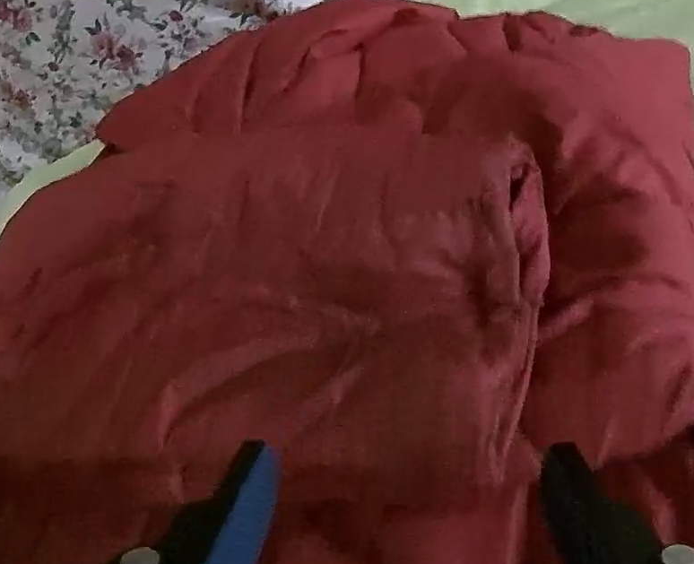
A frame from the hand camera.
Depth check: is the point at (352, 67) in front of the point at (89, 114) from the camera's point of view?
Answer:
yes
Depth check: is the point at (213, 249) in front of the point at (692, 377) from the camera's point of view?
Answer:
no
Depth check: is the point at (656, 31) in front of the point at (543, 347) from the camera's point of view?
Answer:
no
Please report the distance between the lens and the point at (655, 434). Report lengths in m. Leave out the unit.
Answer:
0.135
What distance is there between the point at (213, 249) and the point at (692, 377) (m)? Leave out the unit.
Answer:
0.183
